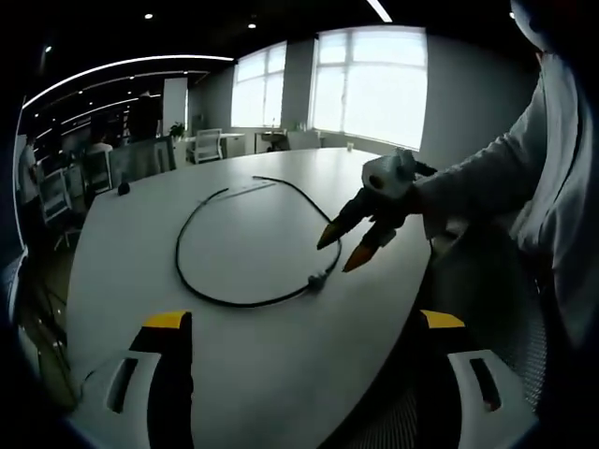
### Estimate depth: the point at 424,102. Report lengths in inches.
65.1

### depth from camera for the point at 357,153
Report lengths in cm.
180.6

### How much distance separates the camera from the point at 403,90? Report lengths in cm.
176.5

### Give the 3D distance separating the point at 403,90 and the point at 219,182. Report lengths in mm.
2398

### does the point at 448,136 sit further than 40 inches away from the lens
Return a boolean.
True

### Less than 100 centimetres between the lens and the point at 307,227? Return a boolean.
True

